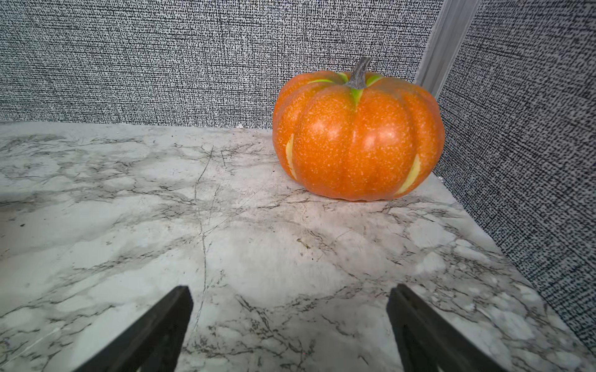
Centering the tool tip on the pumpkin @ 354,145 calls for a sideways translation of 2.5 inches right.
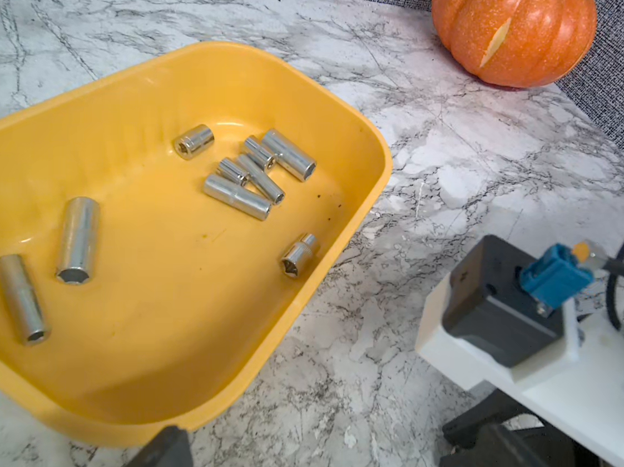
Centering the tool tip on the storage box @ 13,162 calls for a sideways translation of 5.9 inches left.
